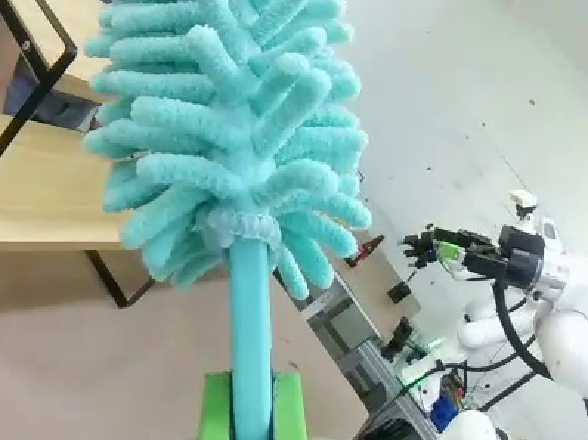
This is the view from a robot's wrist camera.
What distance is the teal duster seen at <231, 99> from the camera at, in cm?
I'd say 12.9 cm.
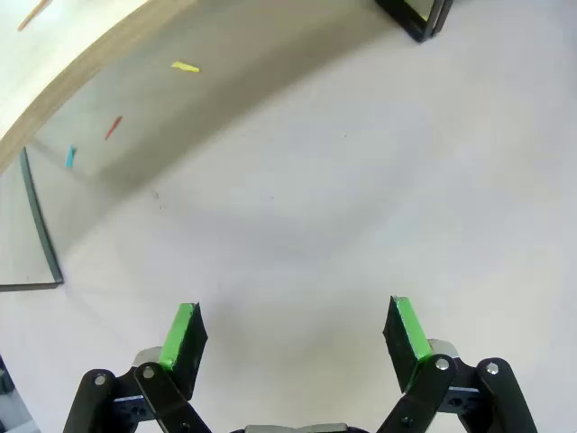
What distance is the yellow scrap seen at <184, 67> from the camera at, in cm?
I'd say 26.2 cm.
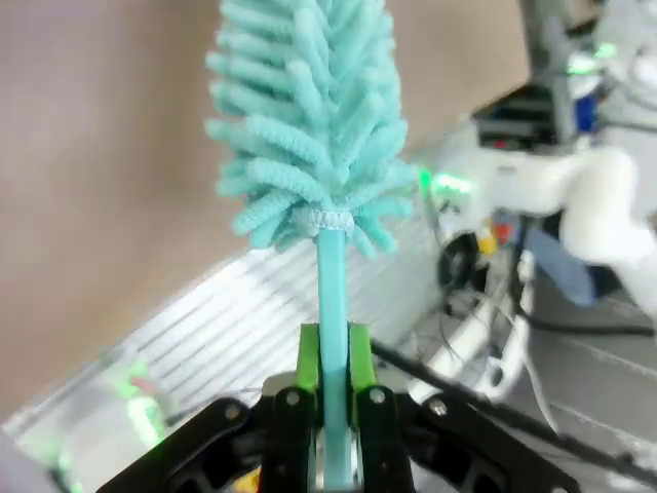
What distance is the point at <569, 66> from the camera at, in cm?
I'd say 122.2 cm.
